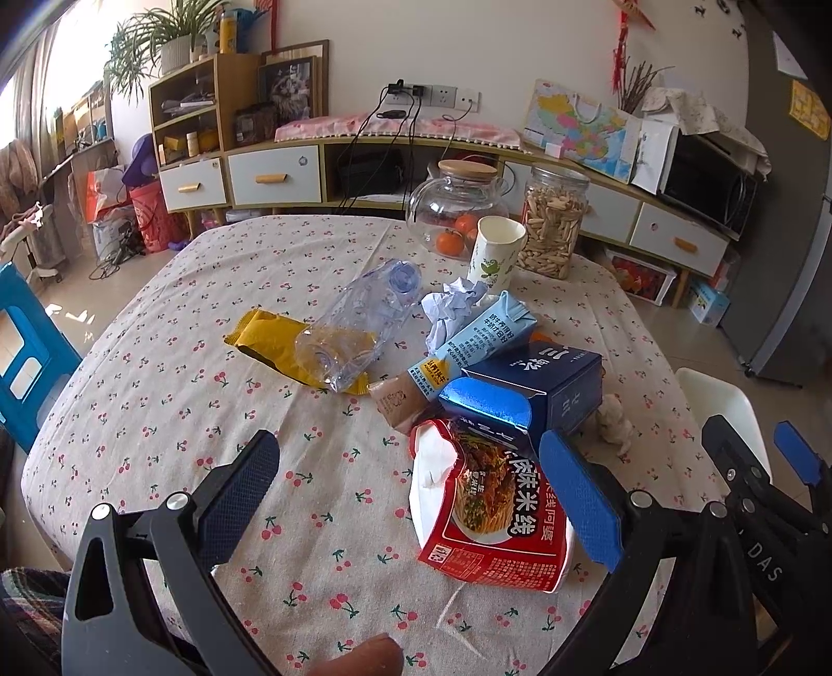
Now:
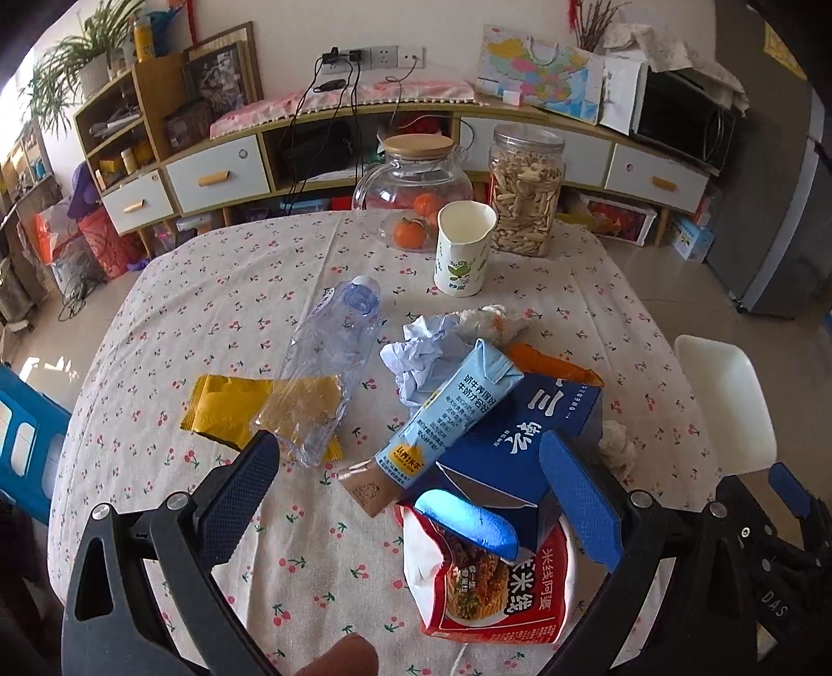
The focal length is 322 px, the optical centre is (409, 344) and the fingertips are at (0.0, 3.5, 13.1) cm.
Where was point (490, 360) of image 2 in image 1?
[511, 305]
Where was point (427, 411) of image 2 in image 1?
[457, 336]
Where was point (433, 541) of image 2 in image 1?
[449, 443]
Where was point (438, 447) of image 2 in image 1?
[462, 365]
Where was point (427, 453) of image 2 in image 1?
[453, 369]
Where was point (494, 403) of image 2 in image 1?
[512, 337]
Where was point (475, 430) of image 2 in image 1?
[494, 357]
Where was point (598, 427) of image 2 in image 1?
[598, 384]
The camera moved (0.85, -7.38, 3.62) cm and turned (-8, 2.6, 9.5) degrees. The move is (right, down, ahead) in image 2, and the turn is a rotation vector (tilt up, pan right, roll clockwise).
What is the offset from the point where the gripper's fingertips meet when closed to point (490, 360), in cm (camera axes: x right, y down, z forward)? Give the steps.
Same point in image 1: (511, 305)
Lens distortion: small
With the camera's turn undone = (511, 305) rotated by (8, -2.6, -9.5) degrees = (486, 244)
Parallax in y = 244 - 360 = -116 px
Pixels from centre = 244 - 344 = -100 px
Depth = (focal length * move down - pixels from centre * move ahead) / parallax = (322 * (-7.38) - (-100) * 3.62) / (-116) = (-2376.36 - (-362)) / (-116) = -2014.36 / (-116) = 17.4 cm
Right of the camera = (x - centre x) * depth / focal length = (490 - 409) * 17.4 / 322 = 4.4 cm
Down from the camera = (y - centre y) * depth / focal length = (360 - 344) * 17.4 / 322 = 0.9 cm
From the fingertips = (right, down, depth) - fingertips = (4.4, 0.9, 17.4) - (0.0, 3.5, 13.1) = (4.4, -2.6, 4.3) cm
Between the fingers? no
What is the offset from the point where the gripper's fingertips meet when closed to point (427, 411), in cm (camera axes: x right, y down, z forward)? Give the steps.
Same point in image 1: (457, 336)
Lens distortion: small
With the camera's turn undone = (457, 336) rotated by (8, -2.6, -9.5) degrees = (437, 284)
Parallax in y = 284 - 411 = -127 px
Pixels from centre = 284 - 344 = -60 px
Depth = (focal length * move down - pixels from centre * move ahead) / parallax = (322 * (-7.38) - (-60) * 3.62) / (-127) = (-2376.36 - (-217.2)) / (-127) = -2159.16 / (-127) = 17.0 cm
Right of the camera = (x - centre x) * depth / focal length = (427 - 409) * 17.0 / 322 = 1.0 cm
Down from the camera = (y - centre y) * depth / focal length = (411 - 344) * 17.0 / 322 = 3.5 cm
From the fingertips = (right, down, depth) - fingertips = (1.0, 3.5, 17.0) - (0.0, 3.5, 13.1) = (1.0, 0.0, 3.9) cm
Between the fingers? no
